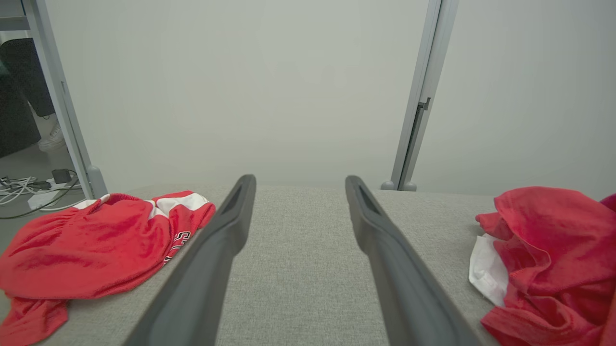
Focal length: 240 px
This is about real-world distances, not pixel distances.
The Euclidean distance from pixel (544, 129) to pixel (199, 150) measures 40.3 in.
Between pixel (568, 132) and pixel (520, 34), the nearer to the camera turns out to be pixel (520, 34).
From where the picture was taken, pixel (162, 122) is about 27.0 in away.
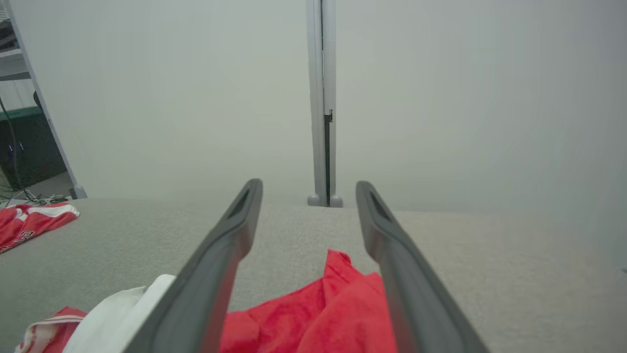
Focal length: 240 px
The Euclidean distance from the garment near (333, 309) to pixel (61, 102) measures 44.6 in.
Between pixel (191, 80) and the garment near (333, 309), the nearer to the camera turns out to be the garment near (333, 309).
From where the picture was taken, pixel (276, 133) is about 27.4 in away.
